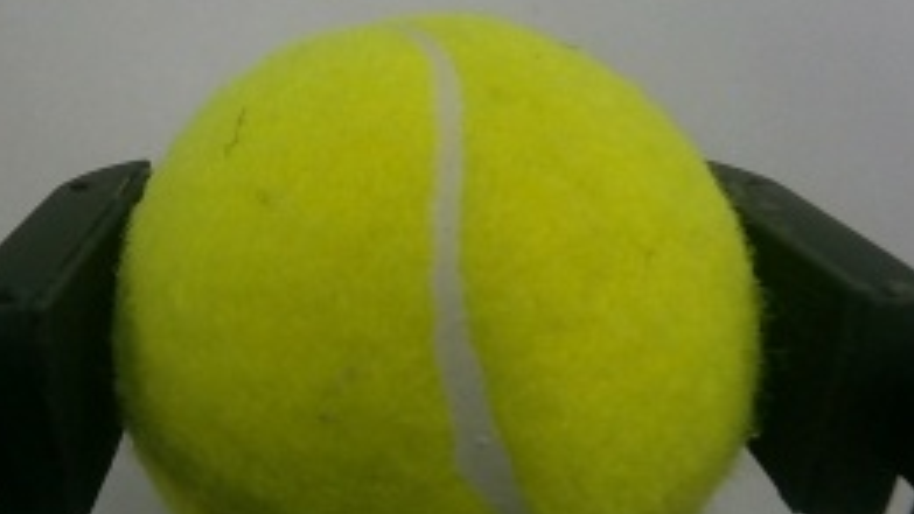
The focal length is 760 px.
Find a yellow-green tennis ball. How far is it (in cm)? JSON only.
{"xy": [435, 323], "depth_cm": 6.2}
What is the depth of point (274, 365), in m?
0.065
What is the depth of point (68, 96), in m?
0.153
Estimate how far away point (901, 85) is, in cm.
13.8
